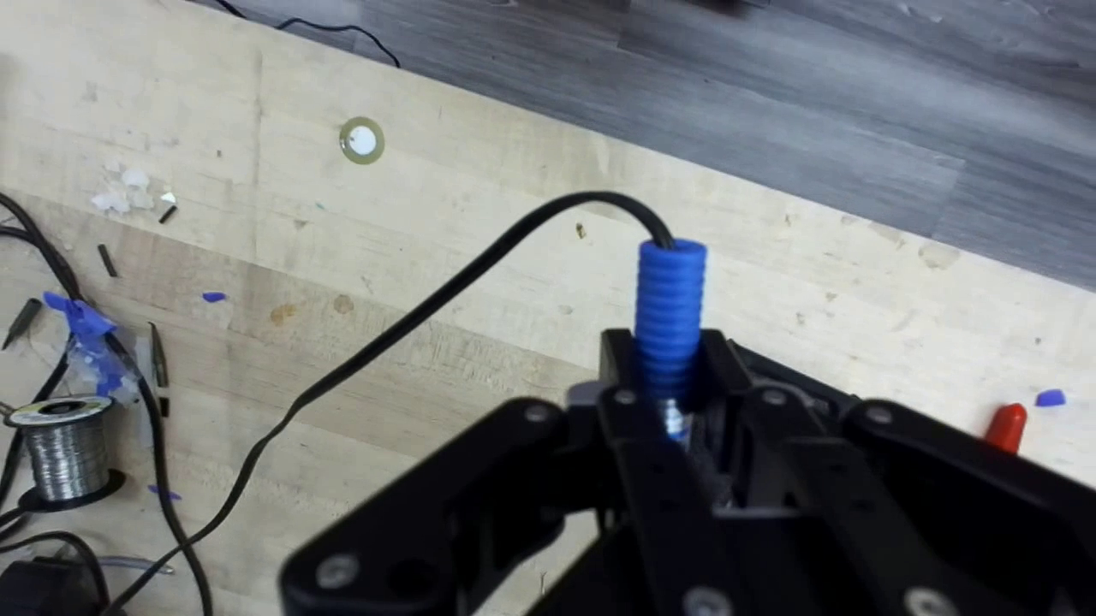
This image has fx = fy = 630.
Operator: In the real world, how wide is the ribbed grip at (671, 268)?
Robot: Around 0.6 inches.
